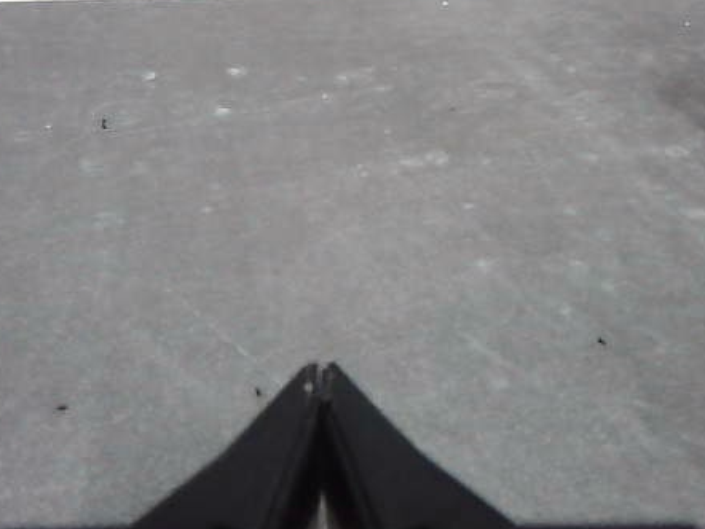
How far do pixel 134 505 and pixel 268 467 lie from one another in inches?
6.43

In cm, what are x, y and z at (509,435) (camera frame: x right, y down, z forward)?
(5.7, 6.2, 26.9)

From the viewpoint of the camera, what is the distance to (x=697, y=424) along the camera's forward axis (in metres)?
0.278

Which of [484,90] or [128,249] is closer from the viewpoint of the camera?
[128,249]

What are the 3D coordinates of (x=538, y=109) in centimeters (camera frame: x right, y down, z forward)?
(12.8, -10.7, 50.3)

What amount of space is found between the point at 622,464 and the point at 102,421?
186 mm

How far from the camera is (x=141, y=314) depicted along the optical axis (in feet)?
1.018

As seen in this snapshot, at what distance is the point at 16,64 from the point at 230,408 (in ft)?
1.277

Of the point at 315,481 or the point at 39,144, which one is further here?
the point at 39,144

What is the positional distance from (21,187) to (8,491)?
0.204 metres

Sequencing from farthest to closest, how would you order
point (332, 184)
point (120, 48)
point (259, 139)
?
point (120, 48), point (259, 139), point (332, 184)

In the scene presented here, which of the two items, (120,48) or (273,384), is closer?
(273,384)

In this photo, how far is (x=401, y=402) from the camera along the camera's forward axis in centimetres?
27.9

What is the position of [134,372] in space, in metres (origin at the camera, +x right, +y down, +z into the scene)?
(-0.086, 0.042, 0.283)

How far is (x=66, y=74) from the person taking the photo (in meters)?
0.519

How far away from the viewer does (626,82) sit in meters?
0.547

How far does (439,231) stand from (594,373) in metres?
0.111

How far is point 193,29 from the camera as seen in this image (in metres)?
0.608

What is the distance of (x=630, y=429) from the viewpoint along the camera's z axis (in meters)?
0.275

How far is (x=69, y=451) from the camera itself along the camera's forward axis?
0.251 m

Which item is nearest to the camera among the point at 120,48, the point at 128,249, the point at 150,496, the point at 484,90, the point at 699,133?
the point at 150,496

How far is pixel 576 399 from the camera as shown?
0.285 metres

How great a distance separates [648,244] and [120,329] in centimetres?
26.0
